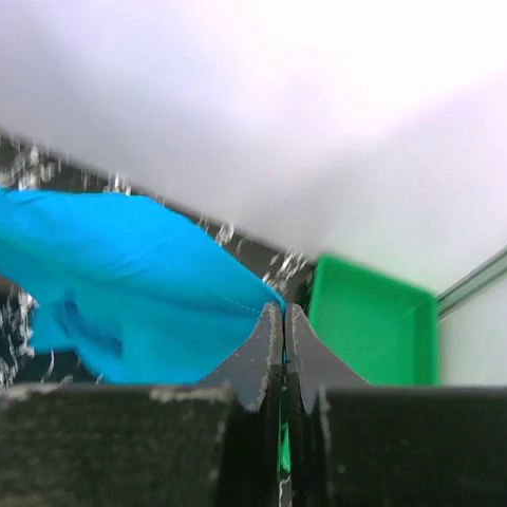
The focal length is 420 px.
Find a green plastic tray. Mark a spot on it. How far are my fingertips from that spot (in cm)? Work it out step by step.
Where the fingertips would meet: pixel (283, 312), depth ≈ 14.9 cm
Green plastic tray: pixel (374, 319), depth ≈ 79.9 cm
Ahead = object depth − fingertip depth = 79.9 − 14.9 = 65.0 cm
Right of the fingertips ≈ 16.8 cm
Down from the fingertips ≈ 9.9 cm
Distance = √(ahead² + right² + down²) = √(65.0² + 16.8² + 9.9²) = 67.9 cm
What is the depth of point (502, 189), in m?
0.58
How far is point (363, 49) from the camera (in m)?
0.48
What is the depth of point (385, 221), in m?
0.69
